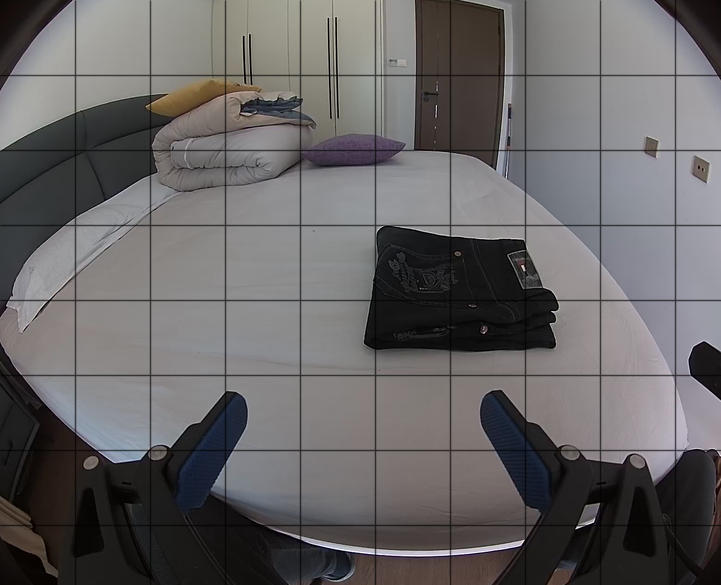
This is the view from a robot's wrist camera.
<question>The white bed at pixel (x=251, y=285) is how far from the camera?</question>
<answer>~46.0 cm.</answer>
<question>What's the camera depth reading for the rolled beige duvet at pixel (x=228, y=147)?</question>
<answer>~99.9 cm.</answer>
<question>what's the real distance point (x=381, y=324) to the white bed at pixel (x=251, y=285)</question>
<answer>~25.3 cm.</answer>
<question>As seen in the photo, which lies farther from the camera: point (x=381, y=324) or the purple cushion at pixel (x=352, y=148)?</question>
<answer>The purple cushion at pixel (x=352, y=148).</answer>
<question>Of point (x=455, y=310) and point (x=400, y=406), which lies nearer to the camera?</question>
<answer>Point (x=400, y=406).</answer>
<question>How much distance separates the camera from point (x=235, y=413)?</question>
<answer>~9.8 cm.</answer>
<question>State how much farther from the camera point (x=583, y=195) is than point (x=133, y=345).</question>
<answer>~122.3 cm.</answer>
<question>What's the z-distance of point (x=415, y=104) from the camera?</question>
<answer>~278.5 cm.</answer>
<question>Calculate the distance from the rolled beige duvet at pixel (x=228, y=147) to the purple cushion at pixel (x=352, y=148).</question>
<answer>~54.8 cm.</answer>
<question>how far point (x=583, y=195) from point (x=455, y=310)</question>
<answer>~213.4 cm.</answer>
